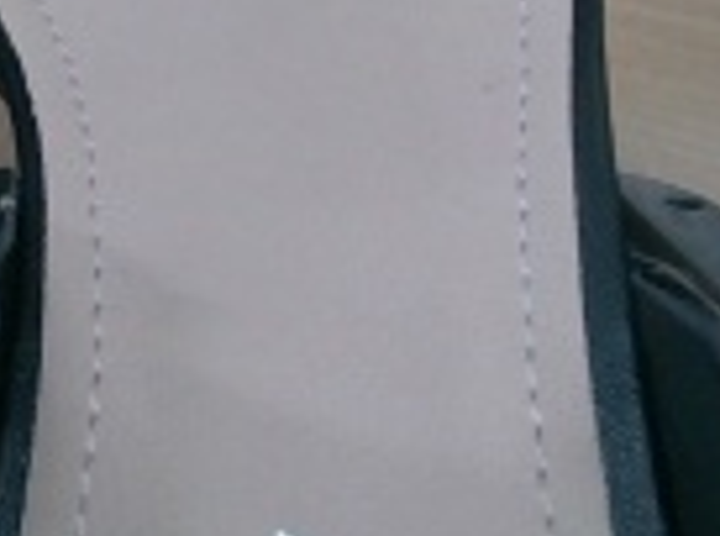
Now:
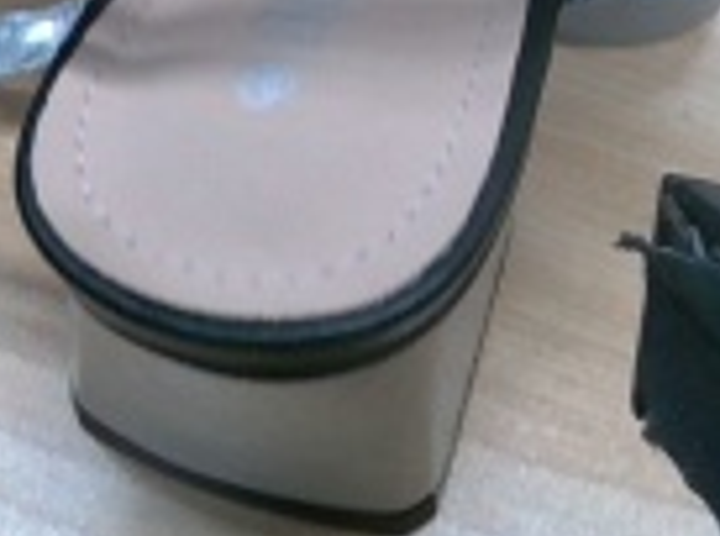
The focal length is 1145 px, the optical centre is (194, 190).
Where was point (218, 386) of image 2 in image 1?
hidden
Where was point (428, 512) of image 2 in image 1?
hidden
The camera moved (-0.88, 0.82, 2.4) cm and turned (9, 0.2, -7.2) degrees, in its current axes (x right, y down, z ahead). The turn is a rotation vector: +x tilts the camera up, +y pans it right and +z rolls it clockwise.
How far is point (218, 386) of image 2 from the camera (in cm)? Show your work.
Same point in image 1: hidden, so can't triangulate
Depth: about 12.8 cm
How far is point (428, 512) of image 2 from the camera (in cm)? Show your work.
Same point in image 1: hidden, so can't triangulate
Depth: about 14.4 cm
